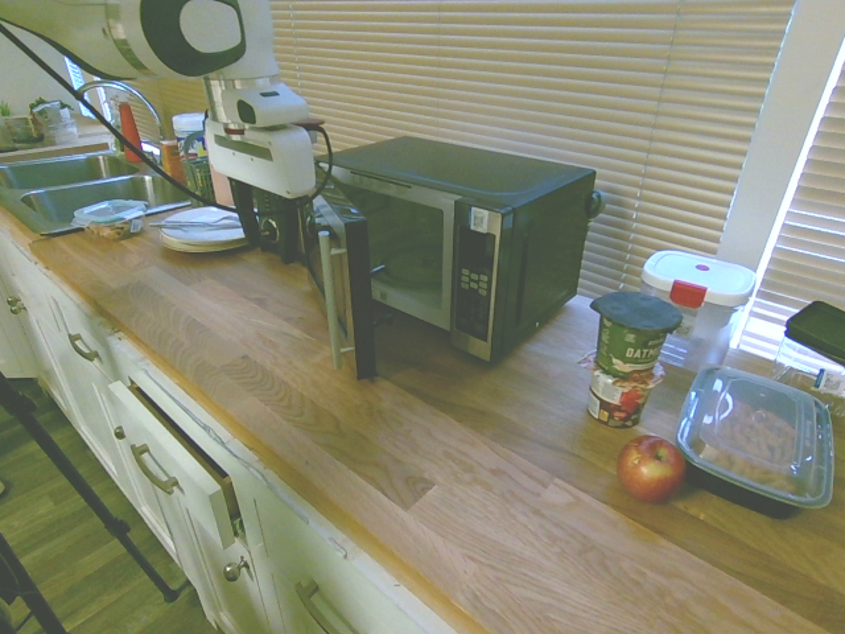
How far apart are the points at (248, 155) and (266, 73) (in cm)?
9.5
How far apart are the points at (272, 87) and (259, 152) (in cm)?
7.3
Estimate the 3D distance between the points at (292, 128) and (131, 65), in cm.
16.0
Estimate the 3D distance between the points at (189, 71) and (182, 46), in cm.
2.6
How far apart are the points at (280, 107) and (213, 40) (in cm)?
8.8
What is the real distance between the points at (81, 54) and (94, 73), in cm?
2.9
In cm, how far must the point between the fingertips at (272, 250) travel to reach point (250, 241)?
4.2
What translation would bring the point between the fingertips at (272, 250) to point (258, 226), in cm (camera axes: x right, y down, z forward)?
-2.5, -3.5, 1.7
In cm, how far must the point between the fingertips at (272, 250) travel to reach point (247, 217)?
5.7
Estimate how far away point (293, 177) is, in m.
0.580
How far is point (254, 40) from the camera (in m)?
0.554
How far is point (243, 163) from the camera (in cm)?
63.7
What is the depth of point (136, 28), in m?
0.464
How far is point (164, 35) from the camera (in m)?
0.464
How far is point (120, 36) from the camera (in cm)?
47.7
